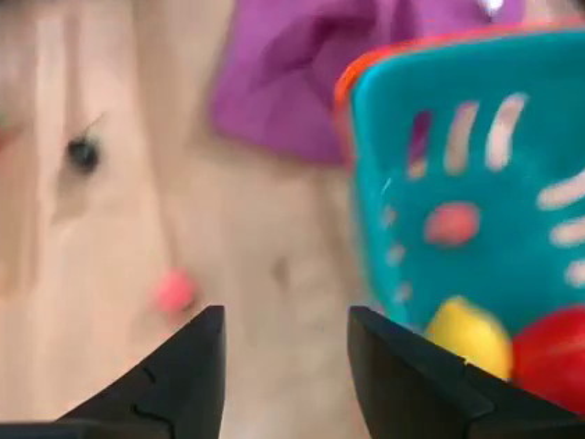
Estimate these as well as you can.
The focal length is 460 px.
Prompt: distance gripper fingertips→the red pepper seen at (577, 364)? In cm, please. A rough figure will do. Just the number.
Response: 18

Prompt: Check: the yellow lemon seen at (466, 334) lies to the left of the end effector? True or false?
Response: False.

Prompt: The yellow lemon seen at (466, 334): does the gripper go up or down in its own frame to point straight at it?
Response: down

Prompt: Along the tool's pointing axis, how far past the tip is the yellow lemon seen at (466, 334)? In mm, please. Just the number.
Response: 109

